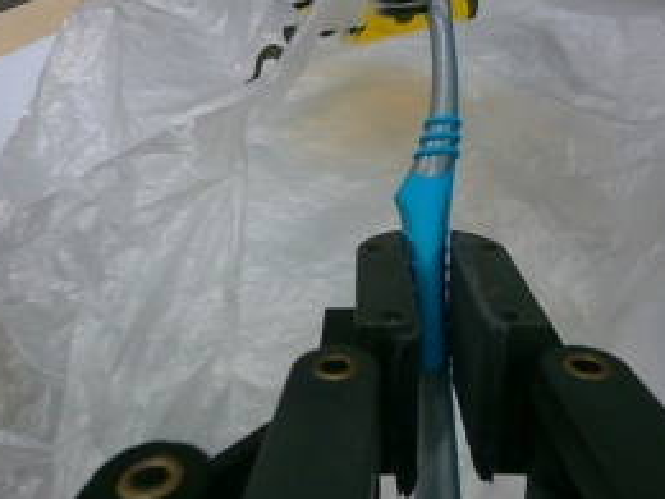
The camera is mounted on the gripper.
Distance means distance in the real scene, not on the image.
What's the as-the-crow-flies distance from the point at (83, 19) to the point at (563, 24)?
about 326 millimeters
What's the as-the-crow-flies distance from the point at (216, 75) to the point at (305, 257)?
about 95 millimeters
What's the as-the-crow-flies distance from the point at (502, 410) to the point at (361, 60)?
about 347 millimeters
Along the viewing direction, how far away is the point at (83, 19)?
about 287 millimeters
Give the depth of the point at (502, 410) relative to the camera.
about 74 millimeters
How far into the scene is the point at (308, 346), counting from the camera?
about 250 millimeters
Please compare the point at (216, 75) and the point at (361, 60) and say which is nearer to the camera.
the point at (216, 75)
Estimate the camera's range to the point at (305, 257).
about 281 millimeters
